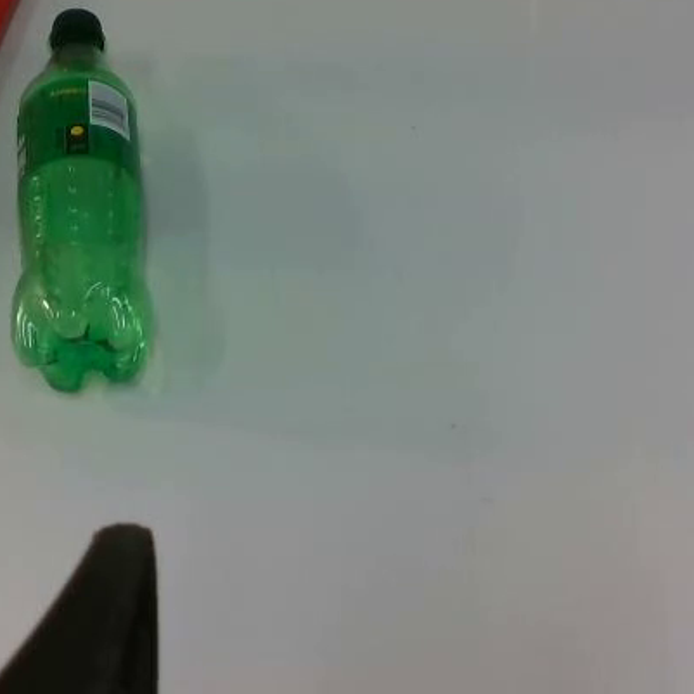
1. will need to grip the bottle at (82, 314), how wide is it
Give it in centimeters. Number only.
5.7
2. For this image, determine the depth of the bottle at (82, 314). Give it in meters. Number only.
0.465
